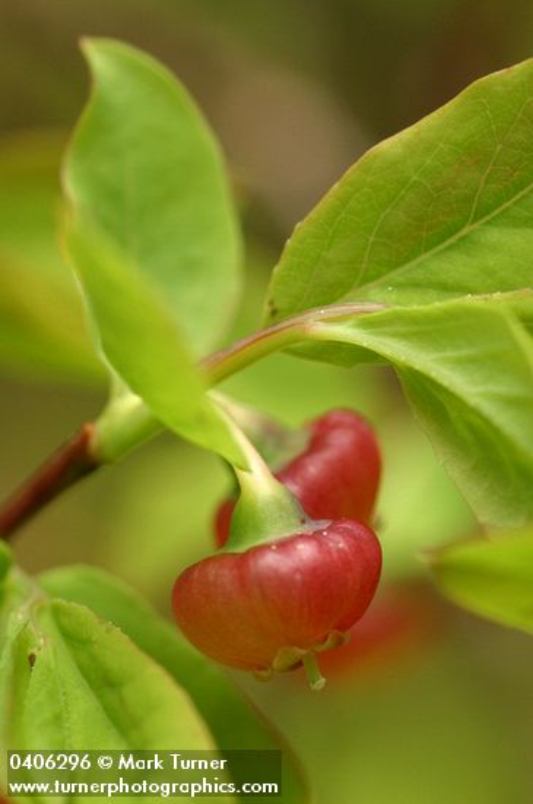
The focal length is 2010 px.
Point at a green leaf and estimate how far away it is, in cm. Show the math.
Position in the image: (156, 186)
Opposite edges: (98, 40), (218, 338)
Size in the image = sqrt((218 - 98)**2 + (338 - 40)**2) = 321 px
Real size ~ 1.1 cm
Distance = focal length * real size / size in the image = 2010 * 1.1 / 321 = 6.9 cm
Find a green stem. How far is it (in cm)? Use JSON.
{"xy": [260, 502], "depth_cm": 5.4}
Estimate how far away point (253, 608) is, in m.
0.051
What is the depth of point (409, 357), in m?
0.052
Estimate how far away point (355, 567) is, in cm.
5.1
